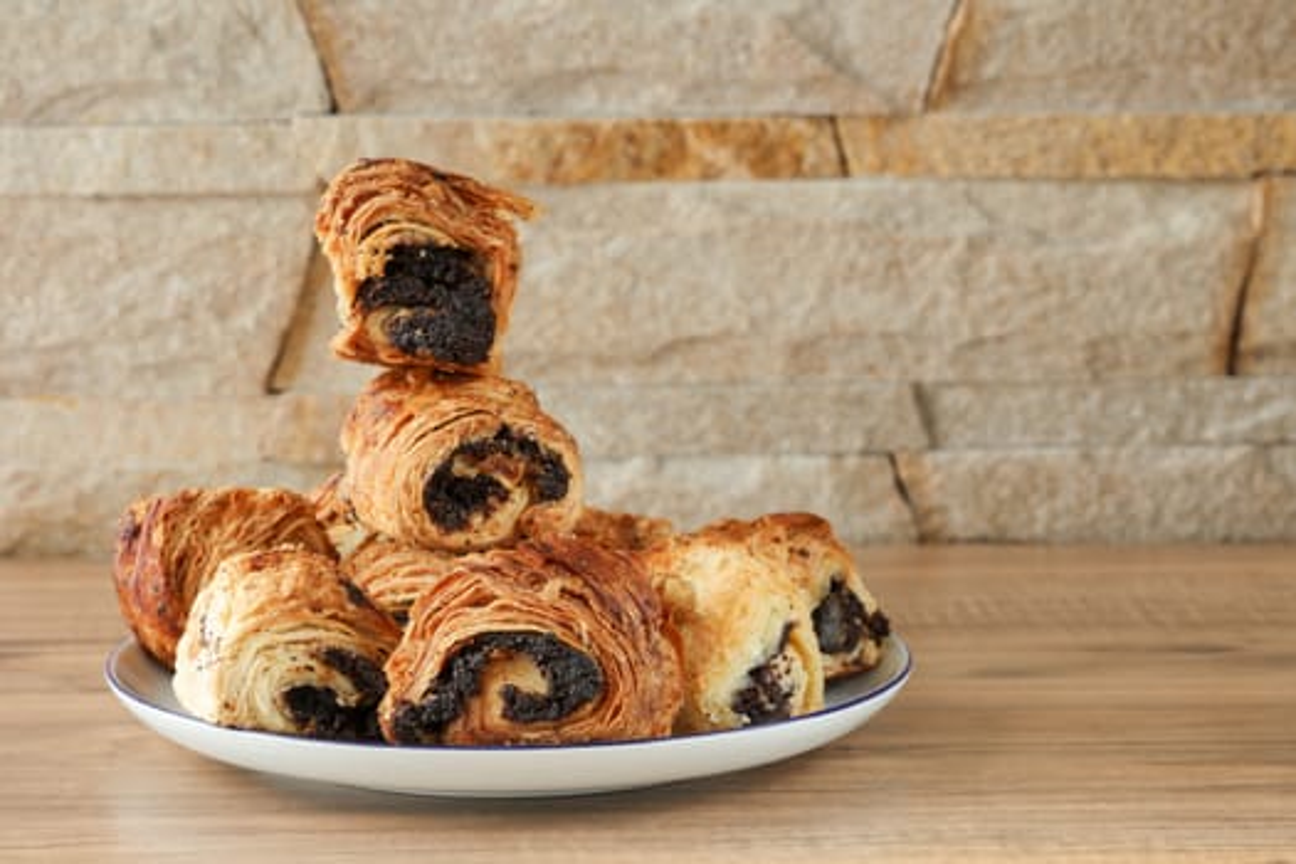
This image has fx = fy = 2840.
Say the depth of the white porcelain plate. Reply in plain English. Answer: 760 millimeters.
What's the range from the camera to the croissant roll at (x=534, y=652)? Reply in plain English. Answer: The camera is 776 millimeters from the croissant roll at (x=534, y=652).
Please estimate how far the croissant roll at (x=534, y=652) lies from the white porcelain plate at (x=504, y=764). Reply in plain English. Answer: About 33 millimeters.
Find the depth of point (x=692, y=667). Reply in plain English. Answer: I'd estimate 826 millimeters.
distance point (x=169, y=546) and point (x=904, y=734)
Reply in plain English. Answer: Approximately 242 millimeters.
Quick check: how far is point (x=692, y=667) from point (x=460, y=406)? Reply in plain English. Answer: 109 millimeters
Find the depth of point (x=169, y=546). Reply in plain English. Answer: 913 millimeters, roughly.
